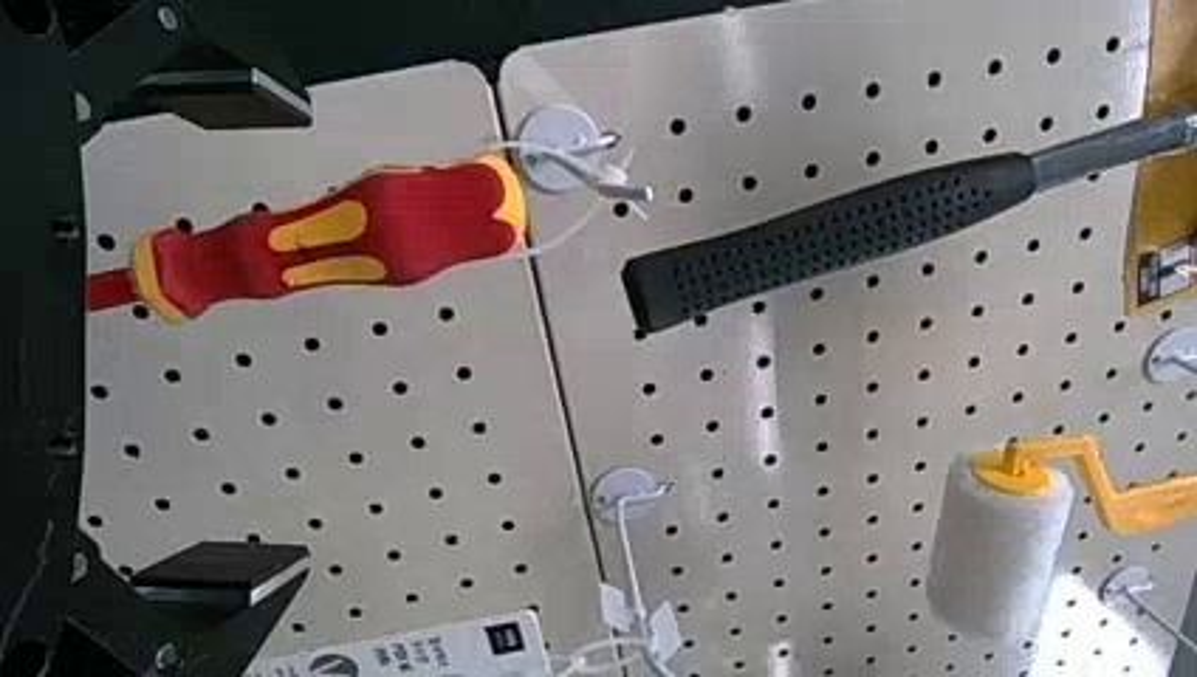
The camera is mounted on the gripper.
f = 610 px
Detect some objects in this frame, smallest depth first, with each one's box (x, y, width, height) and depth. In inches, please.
1. white paint roller: [926, 457, 150, 186], 9.0 in
2. white pegboard hook: [497, 104, 158, 99], 9.6 in
3. white metal pegboard: [82, 65, 519, 592], 11.2 in
4. white pegboard hook: [590, 468, 82, 54], 12.4 in
5. white metal pegboard: [500, 0, 697, 674], 12.7 in
6. white pegboard hook: [1098, 567, 99, 87], 16.3 in

